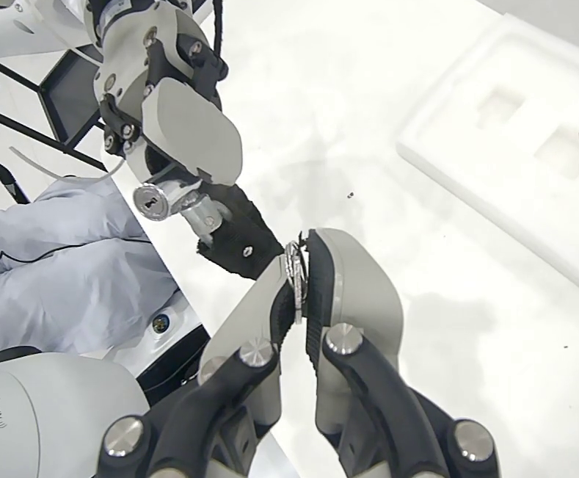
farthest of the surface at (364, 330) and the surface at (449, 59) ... The surface at (449, 59).
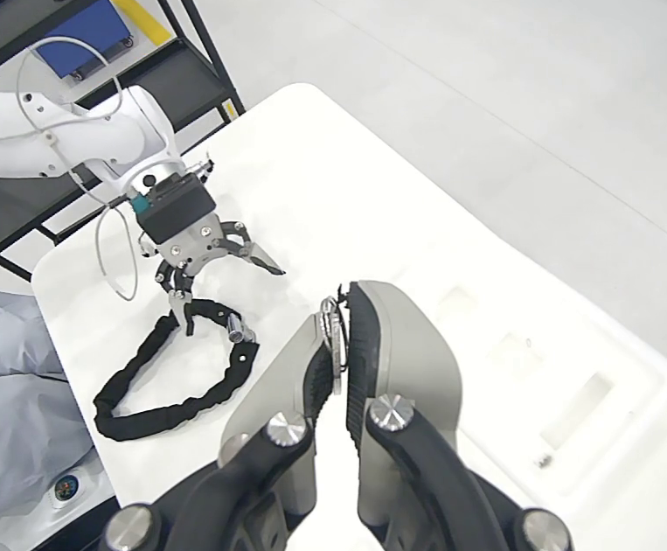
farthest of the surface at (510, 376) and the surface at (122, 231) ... The surface at (122, 231).
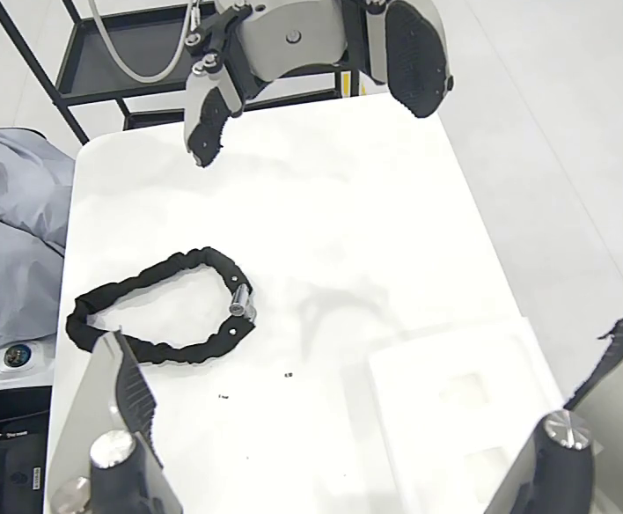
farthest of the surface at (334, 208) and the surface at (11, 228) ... The surface at (11, 228).
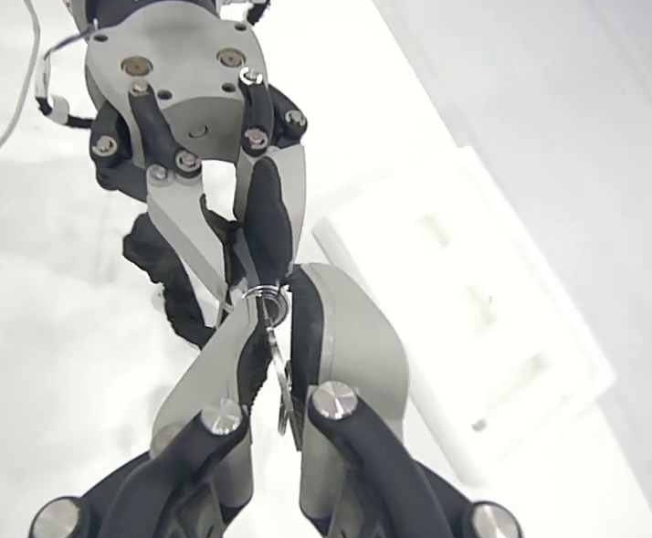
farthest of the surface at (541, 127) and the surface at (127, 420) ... The surface at (541, 127).
